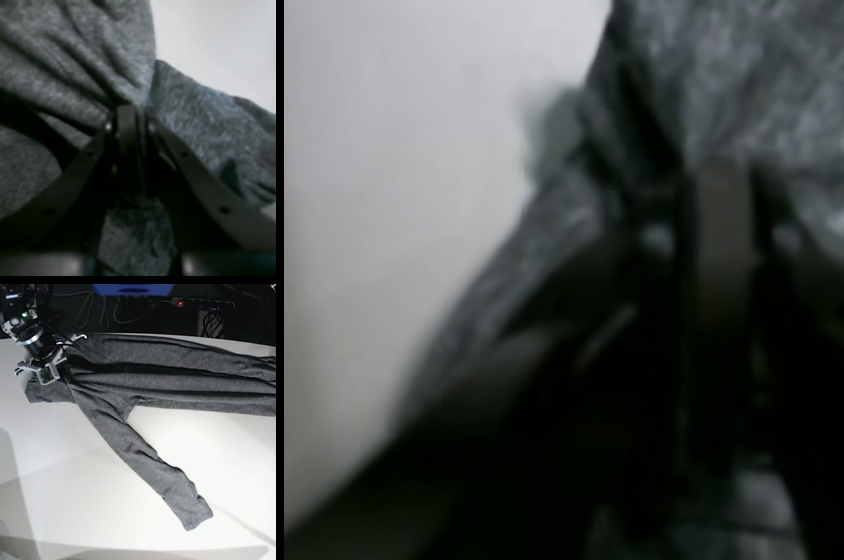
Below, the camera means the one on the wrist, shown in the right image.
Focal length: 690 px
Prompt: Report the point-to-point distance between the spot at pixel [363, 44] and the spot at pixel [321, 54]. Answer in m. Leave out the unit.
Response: 0.008

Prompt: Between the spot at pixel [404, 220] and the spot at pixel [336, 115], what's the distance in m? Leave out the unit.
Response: 0.025

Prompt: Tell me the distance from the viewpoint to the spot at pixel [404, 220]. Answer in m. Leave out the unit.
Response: 0.142

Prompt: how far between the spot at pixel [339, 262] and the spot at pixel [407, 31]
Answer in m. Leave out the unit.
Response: 0.049

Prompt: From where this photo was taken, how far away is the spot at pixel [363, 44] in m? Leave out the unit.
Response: 0.146

